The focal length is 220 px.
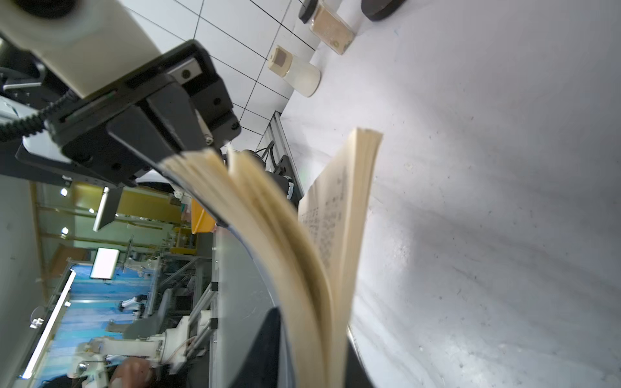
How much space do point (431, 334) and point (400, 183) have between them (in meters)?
0.150

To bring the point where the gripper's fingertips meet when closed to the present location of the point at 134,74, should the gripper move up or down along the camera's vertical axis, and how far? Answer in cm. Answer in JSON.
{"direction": "up", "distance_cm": 11.8}

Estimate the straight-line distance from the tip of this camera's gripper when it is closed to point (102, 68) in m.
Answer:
0.167

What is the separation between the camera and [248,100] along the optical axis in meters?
0.647

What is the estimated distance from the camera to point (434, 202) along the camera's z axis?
23.2 cm

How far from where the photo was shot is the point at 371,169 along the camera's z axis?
76 mm

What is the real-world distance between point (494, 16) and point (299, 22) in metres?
0.455

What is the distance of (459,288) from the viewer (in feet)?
0.650

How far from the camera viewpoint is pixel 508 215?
0.182 meters

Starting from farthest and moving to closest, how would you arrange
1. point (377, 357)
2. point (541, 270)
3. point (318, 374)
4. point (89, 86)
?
point (377, 357), point (541, 270), point (89, 86), point (318, 374)

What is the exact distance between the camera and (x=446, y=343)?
19.7 centimetres

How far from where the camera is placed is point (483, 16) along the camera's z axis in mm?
234

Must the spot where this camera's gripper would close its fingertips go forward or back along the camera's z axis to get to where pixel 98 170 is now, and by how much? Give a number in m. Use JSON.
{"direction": "forward", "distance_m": 0.044}

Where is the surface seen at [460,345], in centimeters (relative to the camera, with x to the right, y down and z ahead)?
(13.9, 12.3, 18.9)

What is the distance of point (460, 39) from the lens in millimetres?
247

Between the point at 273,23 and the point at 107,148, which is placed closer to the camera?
the point at 107,148

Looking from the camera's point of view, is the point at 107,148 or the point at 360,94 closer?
the point at 107,148

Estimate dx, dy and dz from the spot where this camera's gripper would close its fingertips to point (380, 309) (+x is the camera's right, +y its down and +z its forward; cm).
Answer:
(9.2, 7.7, 16.2)

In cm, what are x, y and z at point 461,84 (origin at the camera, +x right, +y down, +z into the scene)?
(17.3, -11.1, 23.6)

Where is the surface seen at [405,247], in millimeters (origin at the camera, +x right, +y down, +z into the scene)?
(118, 57, 247)

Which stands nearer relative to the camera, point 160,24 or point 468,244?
point 468,244

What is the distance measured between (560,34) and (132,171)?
0.355m

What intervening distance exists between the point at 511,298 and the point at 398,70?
0.924 ft

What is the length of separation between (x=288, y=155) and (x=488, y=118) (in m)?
0.401

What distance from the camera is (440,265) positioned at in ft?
0.707

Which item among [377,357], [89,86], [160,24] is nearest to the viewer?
[89,86]

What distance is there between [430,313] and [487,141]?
164 mm
